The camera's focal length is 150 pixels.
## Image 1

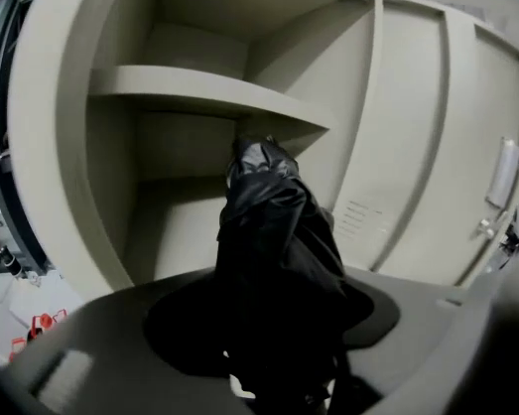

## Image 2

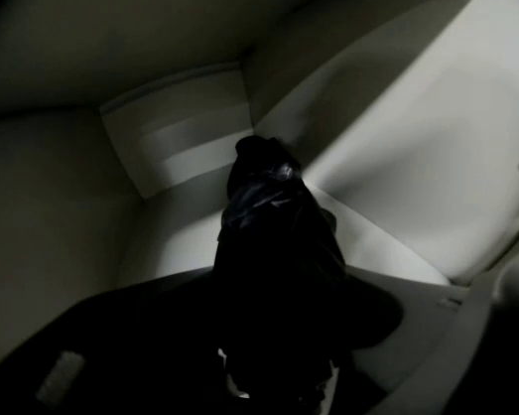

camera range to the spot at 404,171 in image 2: 2.9 in
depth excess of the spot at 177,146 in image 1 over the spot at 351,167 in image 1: 8.0 in
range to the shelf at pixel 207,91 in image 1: 3.7 in
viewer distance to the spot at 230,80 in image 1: 3.8 in
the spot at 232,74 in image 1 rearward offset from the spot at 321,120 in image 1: 6.0 in
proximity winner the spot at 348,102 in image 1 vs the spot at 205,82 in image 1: The spot at 205,82 in image 1
